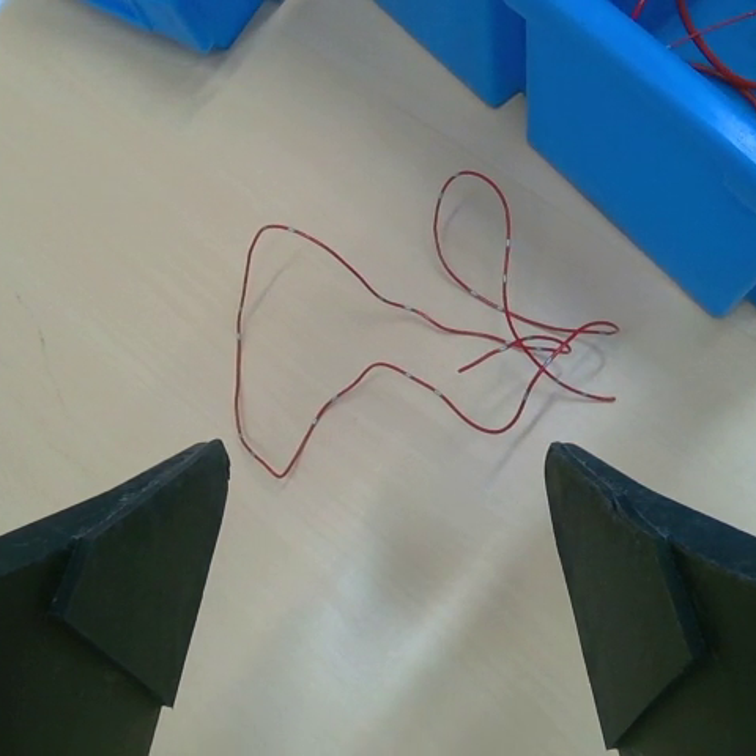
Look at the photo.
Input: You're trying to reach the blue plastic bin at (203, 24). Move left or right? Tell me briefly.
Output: Hmm, left.
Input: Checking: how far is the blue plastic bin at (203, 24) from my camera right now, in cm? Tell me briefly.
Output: Approximately 31.9 cm.
